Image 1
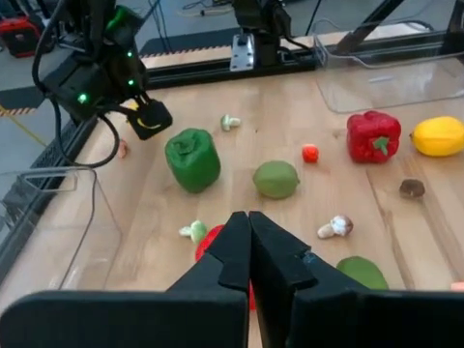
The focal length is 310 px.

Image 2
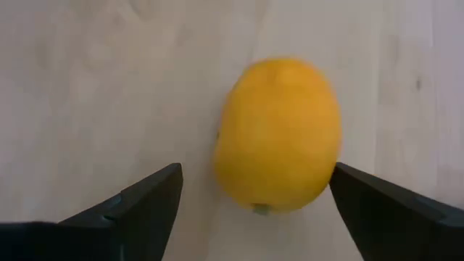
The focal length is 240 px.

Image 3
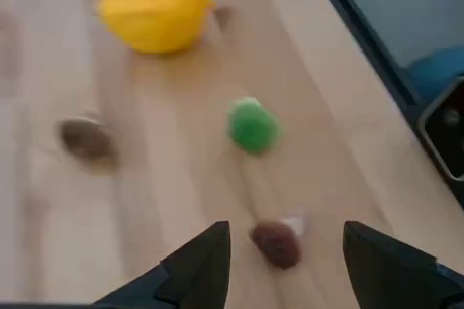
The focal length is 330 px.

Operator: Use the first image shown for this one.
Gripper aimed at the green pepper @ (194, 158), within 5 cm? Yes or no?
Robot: no
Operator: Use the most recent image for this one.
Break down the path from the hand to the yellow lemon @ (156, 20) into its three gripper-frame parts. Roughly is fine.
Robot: 7 cm left, 8 cm up and 13 cm forward
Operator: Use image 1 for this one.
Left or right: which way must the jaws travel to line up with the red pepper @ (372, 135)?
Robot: right
